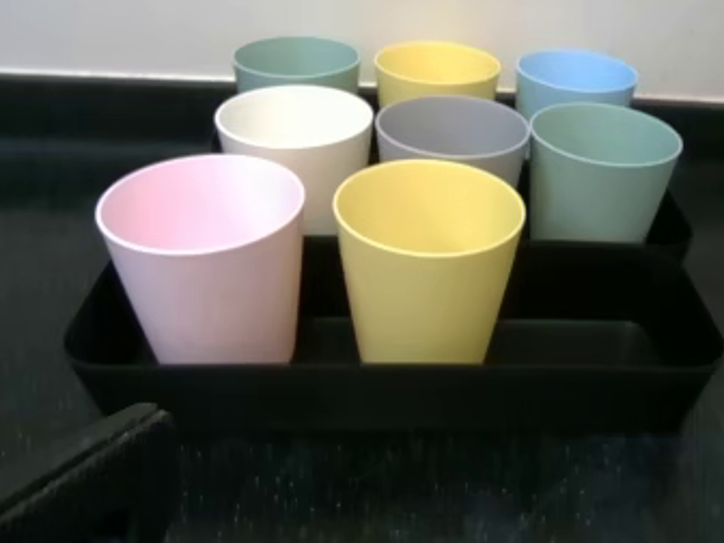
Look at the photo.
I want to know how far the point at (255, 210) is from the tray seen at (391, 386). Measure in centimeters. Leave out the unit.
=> 9.3
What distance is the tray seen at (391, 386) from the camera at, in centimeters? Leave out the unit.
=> 27.0
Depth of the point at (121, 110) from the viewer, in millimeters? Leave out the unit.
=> 510
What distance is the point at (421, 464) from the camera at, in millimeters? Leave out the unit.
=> 284
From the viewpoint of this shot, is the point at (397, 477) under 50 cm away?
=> Yes.
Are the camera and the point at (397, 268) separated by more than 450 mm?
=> No.
